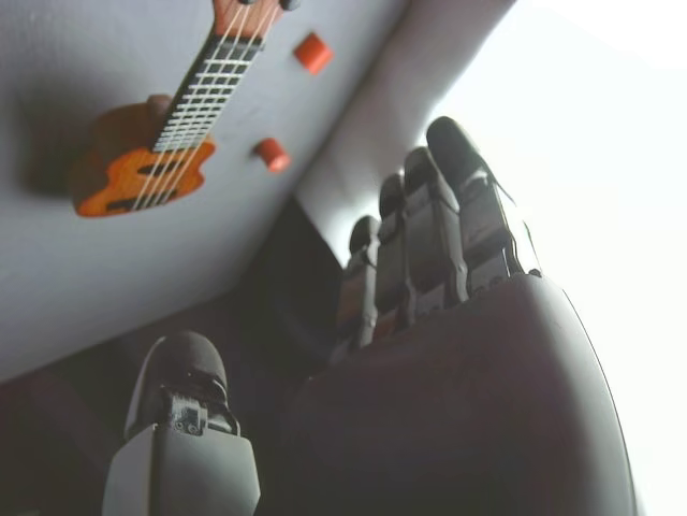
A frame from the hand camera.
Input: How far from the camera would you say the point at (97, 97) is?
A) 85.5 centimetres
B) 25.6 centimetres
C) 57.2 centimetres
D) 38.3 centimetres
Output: B
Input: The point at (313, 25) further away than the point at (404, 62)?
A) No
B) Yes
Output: A
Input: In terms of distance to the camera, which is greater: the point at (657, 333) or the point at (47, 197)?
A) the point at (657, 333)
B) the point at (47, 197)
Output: A
